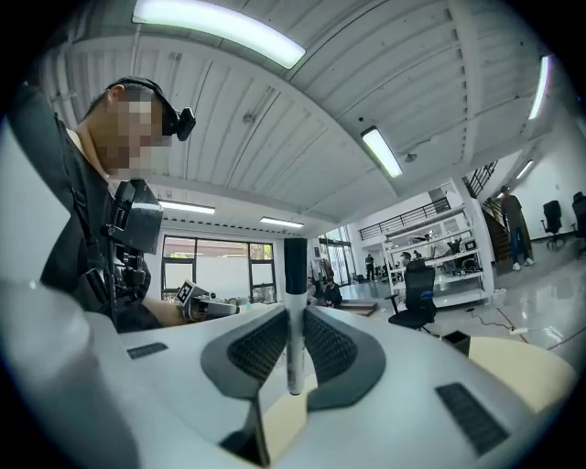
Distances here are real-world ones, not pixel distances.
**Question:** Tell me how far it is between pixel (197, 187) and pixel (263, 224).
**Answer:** 2.36 m

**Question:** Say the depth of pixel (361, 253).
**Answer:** 5.68 m

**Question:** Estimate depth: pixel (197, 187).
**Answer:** 1.96 m

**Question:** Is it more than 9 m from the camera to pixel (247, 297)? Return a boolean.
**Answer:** false

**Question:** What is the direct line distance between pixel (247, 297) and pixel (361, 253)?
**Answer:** 4.82 m

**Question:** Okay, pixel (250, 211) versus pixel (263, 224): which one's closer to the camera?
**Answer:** pixel (250, 211)

